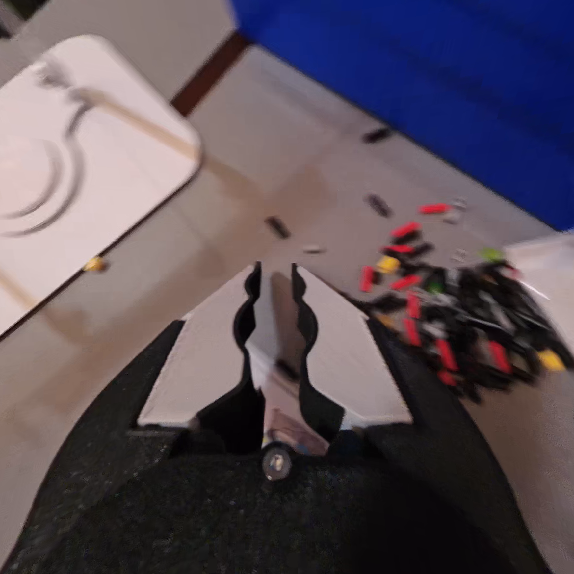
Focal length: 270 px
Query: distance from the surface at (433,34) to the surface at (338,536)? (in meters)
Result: 0.181 m
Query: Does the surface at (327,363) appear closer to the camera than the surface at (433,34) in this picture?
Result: yes
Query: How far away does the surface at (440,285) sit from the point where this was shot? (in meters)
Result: 0.156 m
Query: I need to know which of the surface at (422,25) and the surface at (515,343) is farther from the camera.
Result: the surface at (515,343)
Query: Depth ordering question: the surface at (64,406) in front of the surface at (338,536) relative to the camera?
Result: no
